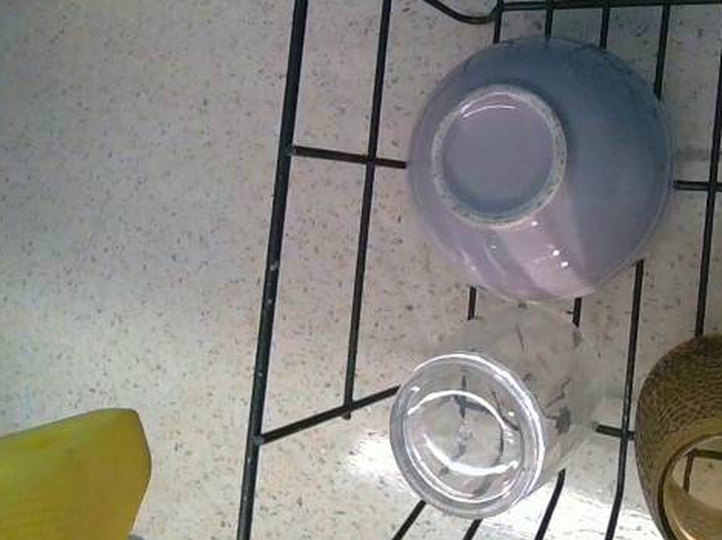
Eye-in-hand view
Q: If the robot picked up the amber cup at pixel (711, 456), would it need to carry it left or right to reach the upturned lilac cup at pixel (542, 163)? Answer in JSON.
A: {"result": "left"}
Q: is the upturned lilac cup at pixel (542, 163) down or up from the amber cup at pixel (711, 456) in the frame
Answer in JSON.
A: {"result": "up"}
